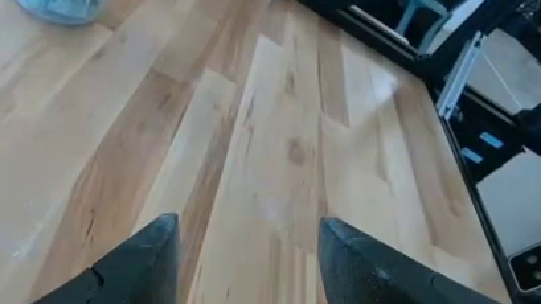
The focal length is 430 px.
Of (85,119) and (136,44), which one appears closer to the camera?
(85,119)

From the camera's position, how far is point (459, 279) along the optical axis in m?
0.42

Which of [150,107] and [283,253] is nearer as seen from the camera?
[283,253]

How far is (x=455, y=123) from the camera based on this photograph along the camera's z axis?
2.885ft

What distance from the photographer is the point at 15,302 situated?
0.603 ft

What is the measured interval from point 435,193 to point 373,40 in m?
0.36

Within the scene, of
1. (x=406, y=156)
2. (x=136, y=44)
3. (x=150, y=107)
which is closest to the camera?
(x=150, y=107)

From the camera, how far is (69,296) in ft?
0.20

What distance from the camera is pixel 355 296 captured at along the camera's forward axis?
88mm

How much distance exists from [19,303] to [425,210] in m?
0.40

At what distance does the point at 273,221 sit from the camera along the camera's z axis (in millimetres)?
323

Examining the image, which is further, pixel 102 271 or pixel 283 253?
pixel 283 253

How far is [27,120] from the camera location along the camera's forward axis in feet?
0.83

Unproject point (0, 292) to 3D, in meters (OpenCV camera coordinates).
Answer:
(-0.126, 0.066, 0.183)

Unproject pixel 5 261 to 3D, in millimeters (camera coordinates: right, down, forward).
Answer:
(-129, 53, 193)

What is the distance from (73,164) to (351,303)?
0.22 m

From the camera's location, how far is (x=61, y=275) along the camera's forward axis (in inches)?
8.05

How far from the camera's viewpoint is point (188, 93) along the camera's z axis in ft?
1.23

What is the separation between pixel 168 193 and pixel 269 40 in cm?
31.9

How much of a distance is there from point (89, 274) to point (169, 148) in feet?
0.81

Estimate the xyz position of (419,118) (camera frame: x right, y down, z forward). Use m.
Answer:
(0.216, -0.049, 0.661)

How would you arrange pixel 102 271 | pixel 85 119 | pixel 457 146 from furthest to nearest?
pixel 457 146, pixel 85 119, pixel 102 271

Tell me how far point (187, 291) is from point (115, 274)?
0.600 ft
